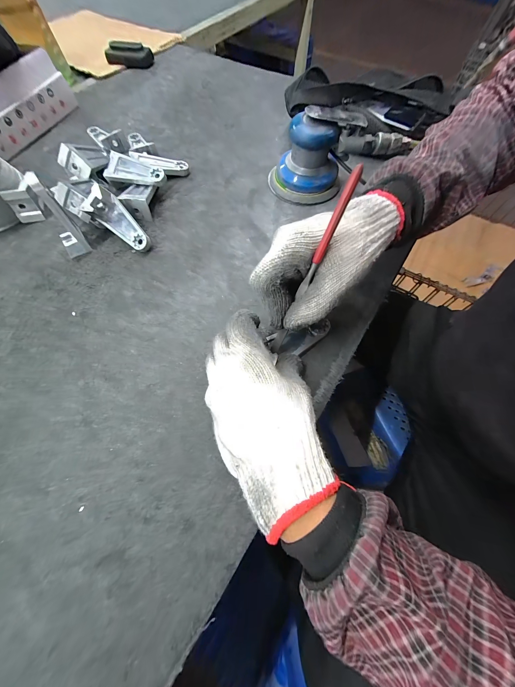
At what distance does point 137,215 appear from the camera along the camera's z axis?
362 millimetres

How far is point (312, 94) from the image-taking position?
39.0cm

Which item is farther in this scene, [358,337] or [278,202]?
[278,202]

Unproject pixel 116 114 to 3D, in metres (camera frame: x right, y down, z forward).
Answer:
(-0.294, -0.477, 0.485)

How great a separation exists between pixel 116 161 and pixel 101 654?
56.5 cm

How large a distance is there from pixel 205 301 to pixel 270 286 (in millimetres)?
135

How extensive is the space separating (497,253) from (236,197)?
153.0 centimetres

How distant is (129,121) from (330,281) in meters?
0.586

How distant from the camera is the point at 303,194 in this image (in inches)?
14.57

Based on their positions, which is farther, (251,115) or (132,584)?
(251,115)

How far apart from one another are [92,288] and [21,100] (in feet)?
1.391

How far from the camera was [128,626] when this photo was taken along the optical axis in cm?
18.2

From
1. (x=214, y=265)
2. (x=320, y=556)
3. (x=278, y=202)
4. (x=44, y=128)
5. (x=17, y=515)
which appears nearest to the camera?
(x=320, y=556)

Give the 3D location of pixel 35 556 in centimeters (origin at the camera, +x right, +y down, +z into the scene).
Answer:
(-19.2, 18.5, 20.1)

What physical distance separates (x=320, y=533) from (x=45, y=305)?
392 mm

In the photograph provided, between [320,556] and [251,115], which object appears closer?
[320,556]

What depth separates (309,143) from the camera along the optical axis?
328 millimetres

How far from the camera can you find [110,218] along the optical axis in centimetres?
34.2

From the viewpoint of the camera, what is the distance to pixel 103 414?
24.7cm

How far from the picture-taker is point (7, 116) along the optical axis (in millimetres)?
405

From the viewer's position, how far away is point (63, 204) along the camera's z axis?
1.064ft

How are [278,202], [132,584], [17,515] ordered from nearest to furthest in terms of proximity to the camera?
[132,584], [17,515], [278,202]

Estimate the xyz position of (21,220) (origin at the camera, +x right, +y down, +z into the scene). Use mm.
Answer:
(-361, -188, 356)
